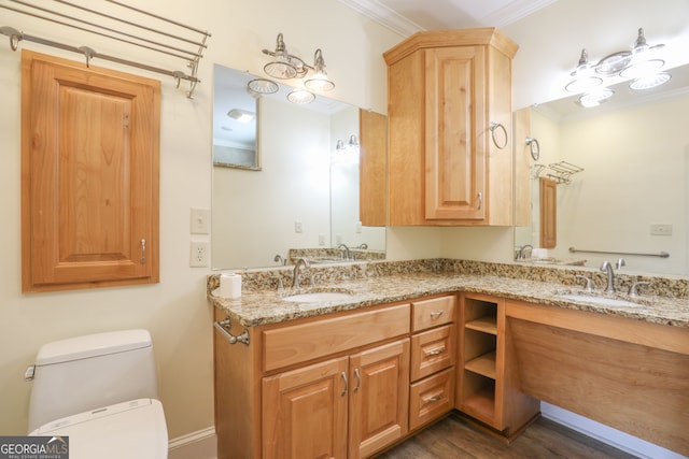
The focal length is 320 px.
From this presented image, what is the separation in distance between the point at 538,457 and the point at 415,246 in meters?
1.41

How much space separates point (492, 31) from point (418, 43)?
1.44ft

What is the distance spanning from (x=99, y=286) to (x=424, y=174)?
1.82m

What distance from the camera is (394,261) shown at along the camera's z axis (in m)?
2.31

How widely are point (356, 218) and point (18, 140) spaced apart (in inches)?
64.7

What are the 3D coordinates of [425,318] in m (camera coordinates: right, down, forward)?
(0.44, 0.49, 1.73)

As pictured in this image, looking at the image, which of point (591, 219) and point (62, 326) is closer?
point (62, 326)

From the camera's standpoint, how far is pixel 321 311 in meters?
1.32

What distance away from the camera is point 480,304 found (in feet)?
6.69

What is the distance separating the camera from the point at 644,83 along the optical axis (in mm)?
1713

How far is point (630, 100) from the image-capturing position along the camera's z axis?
5.83 ft

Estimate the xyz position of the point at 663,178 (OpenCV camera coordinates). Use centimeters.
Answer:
(167, -27, 167)

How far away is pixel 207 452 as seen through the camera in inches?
61.9

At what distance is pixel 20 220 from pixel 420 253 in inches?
88.1

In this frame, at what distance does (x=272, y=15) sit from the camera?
5.74ft

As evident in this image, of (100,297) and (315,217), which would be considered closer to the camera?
(100,297)

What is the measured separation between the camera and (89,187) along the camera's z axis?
130cm

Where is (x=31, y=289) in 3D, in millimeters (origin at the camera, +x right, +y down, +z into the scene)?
(-1182, 228, 1205)

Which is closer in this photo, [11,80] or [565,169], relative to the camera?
[11,80]

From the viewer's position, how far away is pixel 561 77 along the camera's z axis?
79.0 inches

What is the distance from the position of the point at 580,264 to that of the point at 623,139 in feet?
2.47
